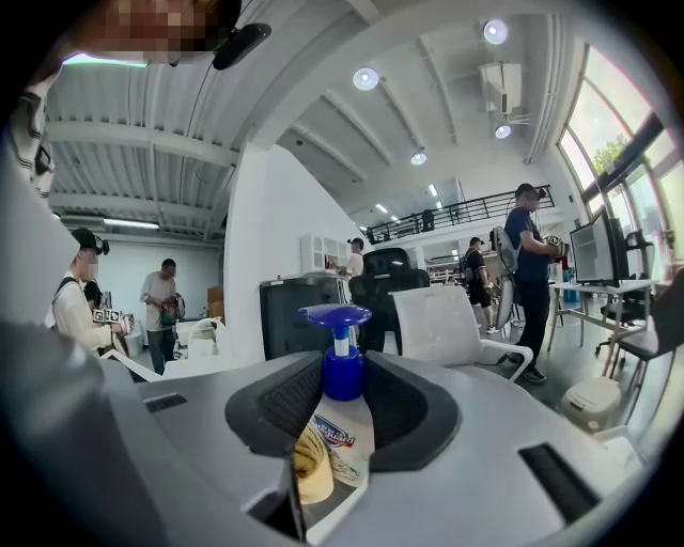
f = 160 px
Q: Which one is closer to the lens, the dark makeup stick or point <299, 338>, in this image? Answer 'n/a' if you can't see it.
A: n/a
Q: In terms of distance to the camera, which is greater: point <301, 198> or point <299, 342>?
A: It's point <301, 198>.
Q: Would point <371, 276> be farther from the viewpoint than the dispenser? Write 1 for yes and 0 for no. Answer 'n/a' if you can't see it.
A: 1
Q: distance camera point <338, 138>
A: 414 centimetres from the camera.
